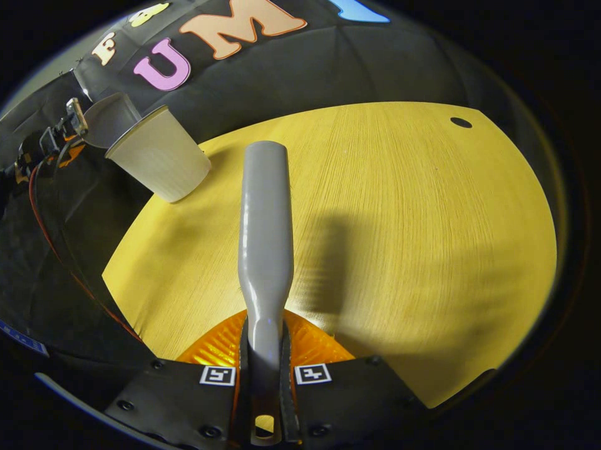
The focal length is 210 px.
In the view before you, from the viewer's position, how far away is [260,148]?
5.06 inches

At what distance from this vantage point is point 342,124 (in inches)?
13.09

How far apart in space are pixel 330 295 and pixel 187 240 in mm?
232

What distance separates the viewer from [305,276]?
0.603ft

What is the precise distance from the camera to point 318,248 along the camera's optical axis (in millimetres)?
198

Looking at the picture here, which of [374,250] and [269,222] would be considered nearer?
[269,222]

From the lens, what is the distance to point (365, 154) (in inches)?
10.12

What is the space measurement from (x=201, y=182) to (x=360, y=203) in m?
0.322

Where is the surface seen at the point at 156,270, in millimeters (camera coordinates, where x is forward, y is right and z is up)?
(262, -225, -80)

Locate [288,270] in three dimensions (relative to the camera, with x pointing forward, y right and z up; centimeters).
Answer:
(10.2, -0.5, -2.6)

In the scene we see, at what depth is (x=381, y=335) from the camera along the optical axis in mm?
128

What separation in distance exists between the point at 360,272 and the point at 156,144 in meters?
0.380

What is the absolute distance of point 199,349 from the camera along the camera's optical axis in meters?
0.074

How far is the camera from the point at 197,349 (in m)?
0.074

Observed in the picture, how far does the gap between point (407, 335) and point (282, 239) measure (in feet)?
0.418

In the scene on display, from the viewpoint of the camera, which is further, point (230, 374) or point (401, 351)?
point (401, 351)

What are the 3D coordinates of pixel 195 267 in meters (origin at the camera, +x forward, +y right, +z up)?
(0.238, -0.136, -0.061)

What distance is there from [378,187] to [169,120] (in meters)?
0.363

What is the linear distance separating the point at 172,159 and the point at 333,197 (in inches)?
11.64

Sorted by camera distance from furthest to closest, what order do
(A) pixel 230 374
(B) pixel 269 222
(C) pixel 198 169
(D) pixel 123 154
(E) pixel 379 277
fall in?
(C) pixel 198 169 > (D) pixel 123 154 > (E) pixel 379 277 > (B) pixel 269 222 > (A) pixel 230 374

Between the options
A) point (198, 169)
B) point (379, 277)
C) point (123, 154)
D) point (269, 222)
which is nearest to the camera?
point (269, 222)

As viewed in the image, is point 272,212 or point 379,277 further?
point 379,277

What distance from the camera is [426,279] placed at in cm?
14.2
